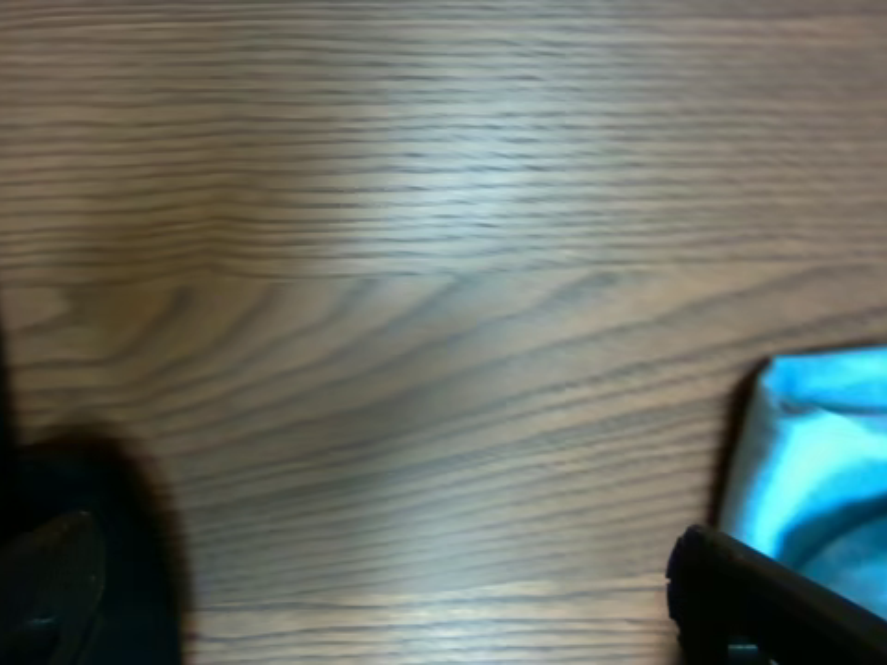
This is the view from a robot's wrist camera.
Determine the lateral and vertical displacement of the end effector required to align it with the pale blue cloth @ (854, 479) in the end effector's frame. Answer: right: 158 mm, then down: 61 mm
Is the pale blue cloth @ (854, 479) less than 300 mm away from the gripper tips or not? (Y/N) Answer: Y
